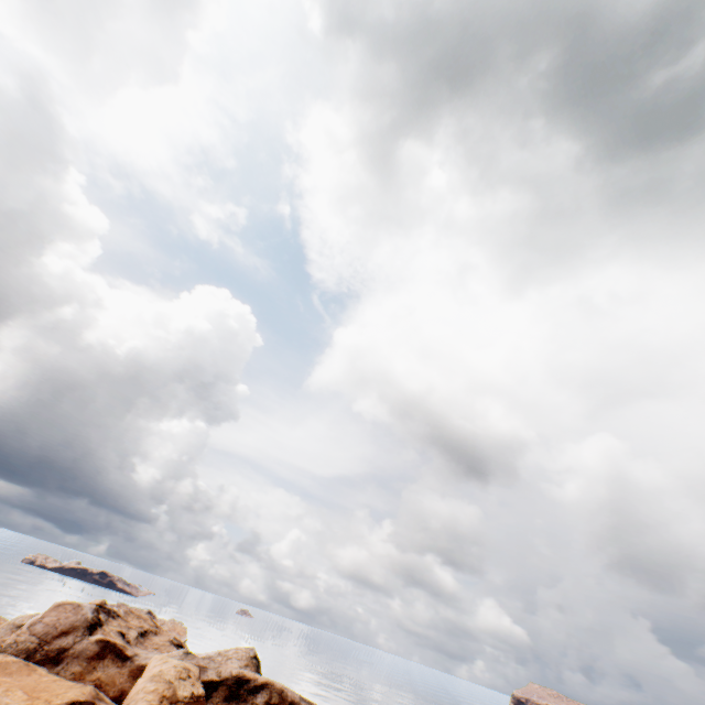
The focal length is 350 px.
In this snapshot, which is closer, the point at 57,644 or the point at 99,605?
the point at 57,644

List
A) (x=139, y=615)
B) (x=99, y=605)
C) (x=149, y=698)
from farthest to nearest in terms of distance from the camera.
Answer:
1. (x=139, y=615)
2. (x=99, y=605)
3. (x=149, y=698)

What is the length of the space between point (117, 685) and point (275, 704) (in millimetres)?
14531

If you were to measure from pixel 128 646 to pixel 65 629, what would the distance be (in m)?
6.21

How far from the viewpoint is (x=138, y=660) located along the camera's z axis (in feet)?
112

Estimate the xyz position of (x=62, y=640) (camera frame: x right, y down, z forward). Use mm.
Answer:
(-27791, 27580, 33750)

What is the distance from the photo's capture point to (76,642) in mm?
33812

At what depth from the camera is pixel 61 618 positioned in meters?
35.4

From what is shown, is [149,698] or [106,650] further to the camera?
[106,650]

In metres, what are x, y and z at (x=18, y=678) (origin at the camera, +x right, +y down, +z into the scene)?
(-20.78, 20.23, 21.91)

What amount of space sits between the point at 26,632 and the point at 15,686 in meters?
19.2

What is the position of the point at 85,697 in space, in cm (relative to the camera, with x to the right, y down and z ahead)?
(-1659, 2145, 2189)

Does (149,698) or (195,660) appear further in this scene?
(195,660)

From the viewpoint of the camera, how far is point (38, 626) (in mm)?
34656

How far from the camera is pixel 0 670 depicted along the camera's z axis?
71.8 feet

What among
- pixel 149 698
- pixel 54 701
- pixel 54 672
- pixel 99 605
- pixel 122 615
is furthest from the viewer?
pixel 122 615

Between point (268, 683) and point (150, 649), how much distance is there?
1527 cm

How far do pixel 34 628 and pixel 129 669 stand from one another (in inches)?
420

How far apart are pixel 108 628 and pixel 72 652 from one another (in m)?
4.34

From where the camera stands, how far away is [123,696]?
1232 inches

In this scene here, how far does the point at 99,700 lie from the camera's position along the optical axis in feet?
74.3

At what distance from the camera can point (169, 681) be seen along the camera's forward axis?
26.9 meters

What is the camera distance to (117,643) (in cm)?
3419
